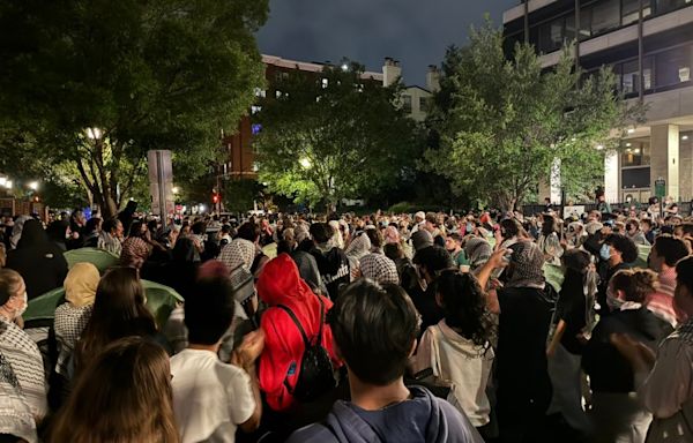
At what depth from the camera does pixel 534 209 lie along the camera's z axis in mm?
26203

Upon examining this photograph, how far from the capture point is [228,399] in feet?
8.59

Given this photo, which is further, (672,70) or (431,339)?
(672,70)

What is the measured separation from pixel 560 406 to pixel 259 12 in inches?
670

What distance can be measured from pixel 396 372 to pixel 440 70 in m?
39.4

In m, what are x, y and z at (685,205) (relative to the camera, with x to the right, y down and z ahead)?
(15.58, -0.72, 24.33)

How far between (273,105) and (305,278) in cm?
2993

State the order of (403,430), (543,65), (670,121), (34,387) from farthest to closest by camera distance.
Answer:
(543,65) → (670,121) → (34,387) → (403,430)

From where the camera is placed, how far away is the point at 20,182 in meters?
36.6

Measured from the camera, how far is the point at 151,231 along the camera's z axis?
46.7 feet

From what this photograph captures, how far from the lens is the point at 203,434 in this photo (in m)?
2.54

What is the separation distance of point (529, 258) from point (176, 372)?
10.4 ft

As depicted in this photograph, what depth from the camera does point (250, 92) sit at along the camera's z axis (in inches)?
728

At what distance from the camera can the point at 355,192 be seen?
124 feet

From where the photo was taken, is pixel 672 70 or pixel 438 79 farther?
pixel 438 79

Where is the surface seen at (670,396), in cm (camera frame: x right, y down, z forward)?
(158, 86, 259)

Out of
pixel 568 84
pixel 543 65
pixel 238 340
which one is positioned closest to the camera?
pixel 238 340

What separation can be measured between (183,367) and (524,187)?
893 inches

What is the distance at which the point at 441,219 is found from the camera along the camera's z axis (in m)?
15.5

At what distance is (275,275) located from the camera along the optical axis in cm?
357

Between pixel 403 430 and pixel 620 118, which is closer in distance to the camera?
pixel 403 430

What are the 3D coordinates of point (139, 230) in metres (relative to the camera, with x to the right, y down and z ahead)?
(-3.97, 0.17, 10.15)

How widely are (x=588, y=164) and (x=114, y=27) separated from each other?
60.6ft
